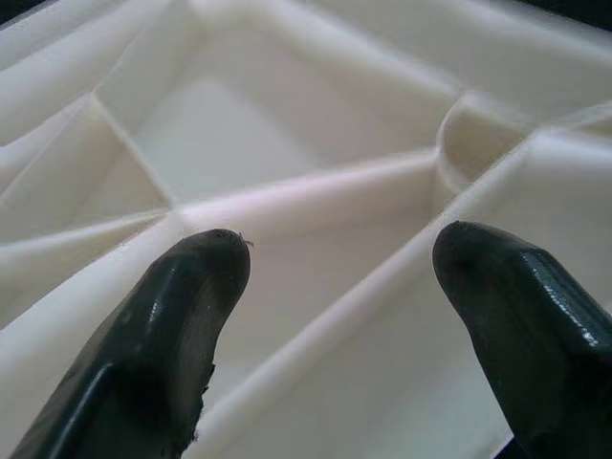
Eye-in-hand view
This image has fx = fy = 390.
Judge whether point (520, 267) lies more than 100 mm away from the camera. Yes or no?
no
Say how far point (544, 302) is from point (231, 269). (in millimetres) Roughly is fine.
61 mm
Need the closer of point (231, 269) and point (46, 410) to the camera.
point (46, 410)
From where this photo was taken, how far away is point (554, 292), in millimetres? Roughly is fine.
62 mm
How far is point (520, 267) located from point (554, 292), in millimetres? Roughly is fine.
7 mm
